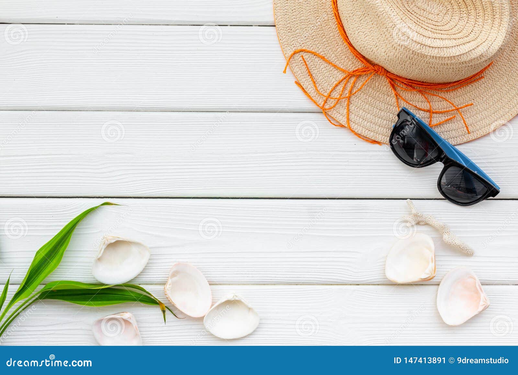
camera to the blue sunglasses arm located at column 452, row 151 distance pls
56.0 centimetres

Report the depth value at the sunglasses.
55.9 centimetres

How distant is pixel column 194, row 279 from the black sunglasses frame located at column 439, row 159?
31.3 centimetres

